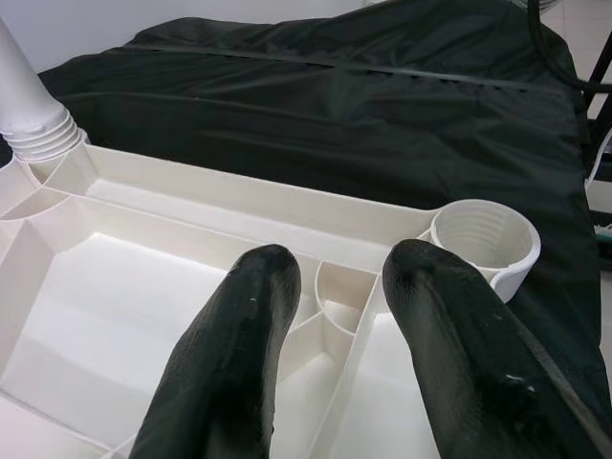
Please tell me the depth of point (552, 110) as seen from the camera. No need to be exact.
404 millimeters

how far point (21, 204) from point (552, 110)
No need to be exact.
490 millimeters

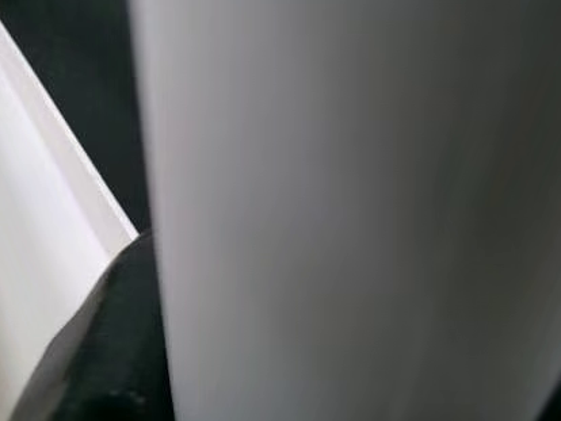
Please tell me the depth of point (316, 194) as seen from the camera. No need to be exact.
49 millimeters

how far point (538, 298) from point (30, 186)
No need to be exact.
222 millimeters

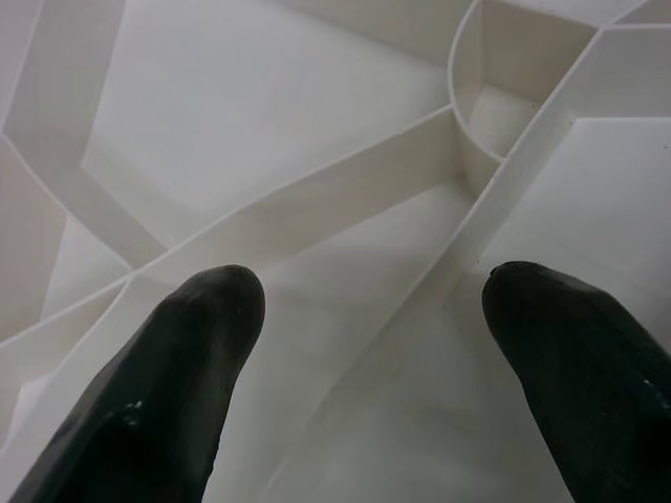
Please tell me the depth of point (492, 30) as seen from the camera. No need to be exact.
111 millimeters

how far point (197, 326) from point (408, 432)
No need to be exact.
64 millimeters

